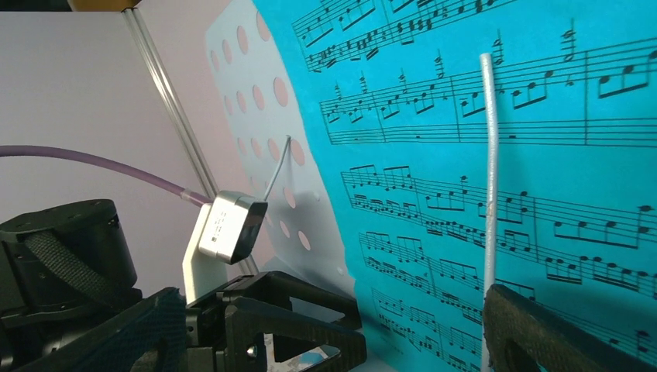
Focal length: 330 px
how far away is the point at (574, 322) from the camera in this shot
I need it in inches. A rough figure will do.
Roughly 4 inches.
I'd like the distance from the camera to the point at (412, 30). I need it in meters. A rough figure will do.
Close to 0.12 meters.
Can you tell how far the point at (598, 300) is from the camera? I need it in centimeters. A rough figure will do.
Estimated at 10 centimeters.
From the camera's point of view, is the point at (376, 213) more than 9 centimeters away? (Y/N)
Y
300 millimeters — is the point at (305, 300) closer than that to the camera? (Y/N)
Y
